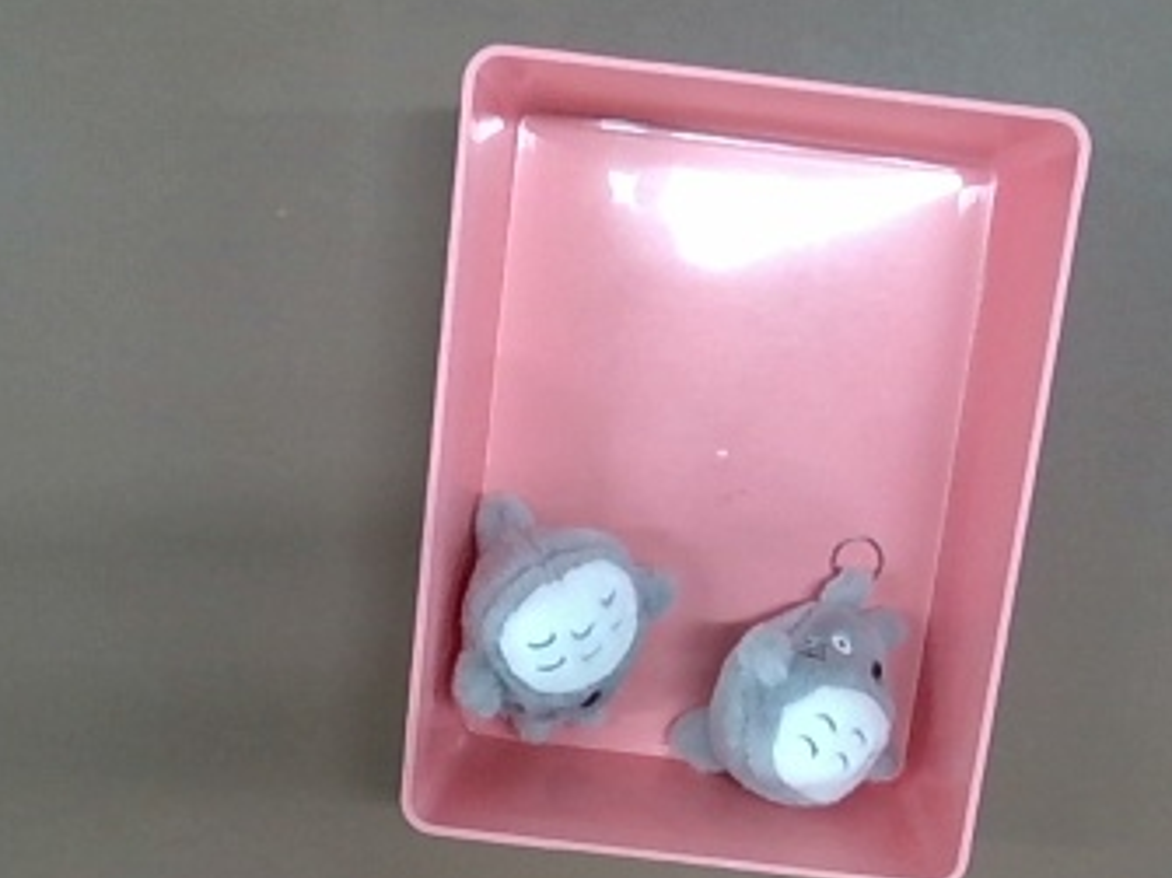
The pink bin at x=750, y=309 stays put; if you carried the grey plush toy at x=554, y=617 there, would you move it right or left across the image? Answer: right
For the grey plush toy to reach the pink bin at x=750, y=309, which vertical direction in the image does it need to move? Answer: up
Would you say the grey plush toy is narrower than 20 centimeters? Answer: yes
